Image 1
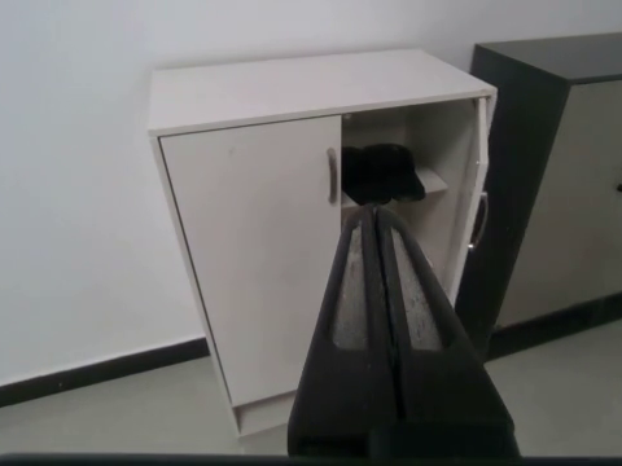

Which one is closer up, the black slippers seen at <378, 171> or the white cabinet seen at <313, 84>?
The white cabinet
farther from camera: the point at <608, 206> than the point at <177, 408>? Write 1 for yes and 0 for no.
0
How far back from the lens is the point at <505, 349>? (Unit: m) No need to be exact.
About 1.3 metres
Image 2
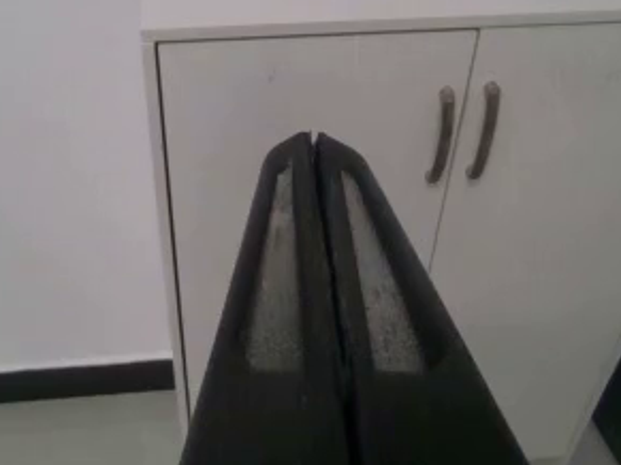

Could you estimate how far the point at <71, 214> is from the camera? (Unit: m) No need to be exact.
About 1.1 metres
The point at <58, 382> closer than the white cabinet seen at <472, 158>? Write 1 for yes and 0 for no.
0
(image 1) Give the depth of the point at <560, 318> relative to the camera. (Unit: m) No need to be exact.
About 1.3 metres
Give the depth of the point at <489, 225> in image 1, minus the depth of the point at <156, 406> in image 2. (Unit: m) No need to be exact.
-0.2 metres
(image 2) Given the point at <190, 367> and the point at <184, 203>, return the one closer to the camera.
The point at <184, 203>
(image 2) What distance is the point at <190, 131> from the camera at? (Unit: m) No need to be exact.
About 0.6 metres
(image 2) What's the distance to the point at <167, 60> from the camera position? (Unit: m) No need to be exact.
About 0.6 metres
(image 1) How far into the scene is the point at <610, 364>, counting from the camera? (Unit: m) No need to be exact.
About 1.3 metres
